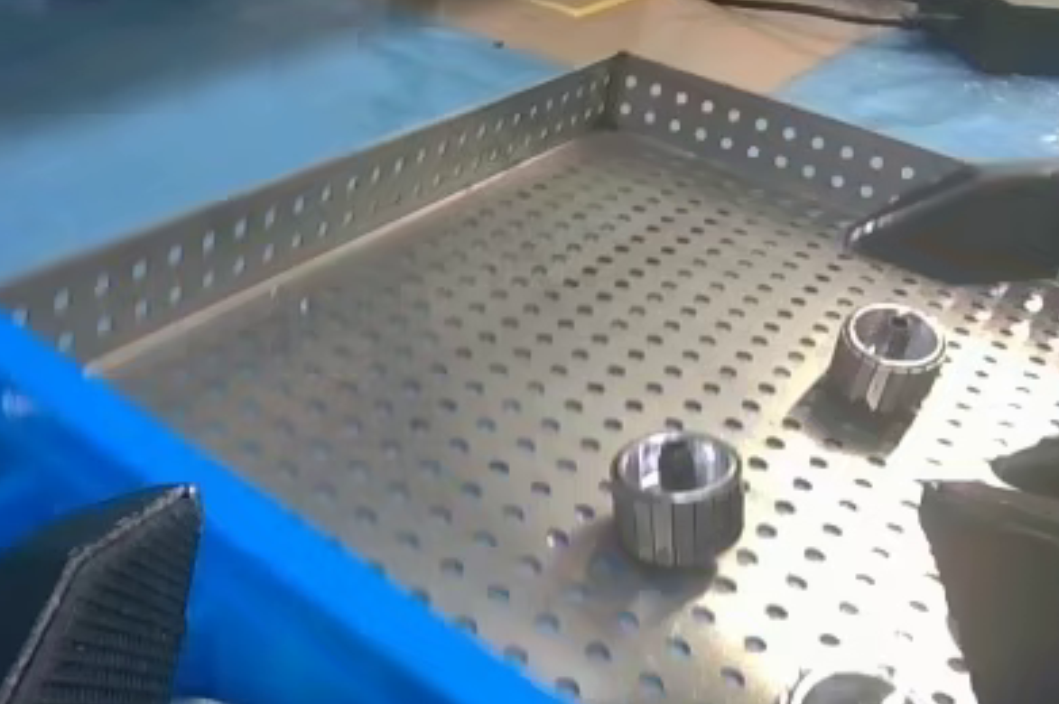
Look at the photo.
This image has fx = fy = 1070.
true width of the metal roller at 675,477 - 1.3 in
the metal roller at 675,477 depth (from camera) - 11.6 in
